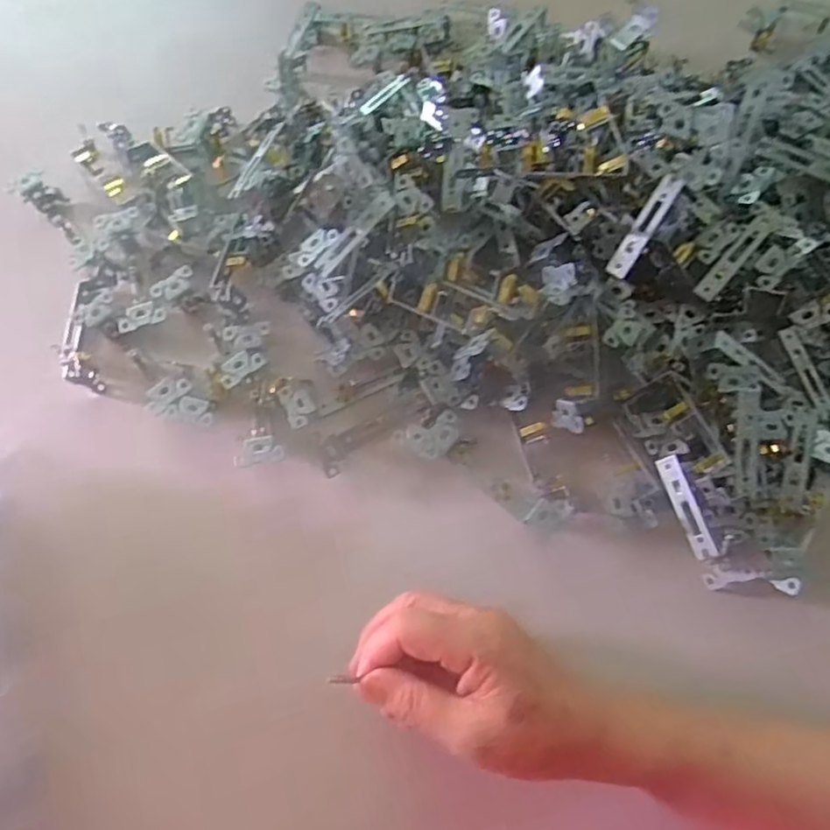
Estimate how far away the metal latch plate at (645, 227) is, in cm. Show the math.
Edge pixels: (678, 175), (613, 277)
Physical size ≈ 7.7 cm
Apparent size = √((678 - 613)² + (277 - 175)²) = 121 px
Focal length ≈ 650 px
Distance = focal length × physical size / apparent size = 650 × 7.7 / 121 = 41.4 cm
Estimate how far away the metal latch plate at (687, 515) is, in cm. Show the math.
Edge pixels: (664, 457), (709, 560)
Physical size ≈ 7.2 cm
Apparent size = √((709 - 664)² + (560 - 457)²) = 112 px
Distance = focal length × physical size / apparent size = 650 × 7.2 / 112 = 41.8 cm
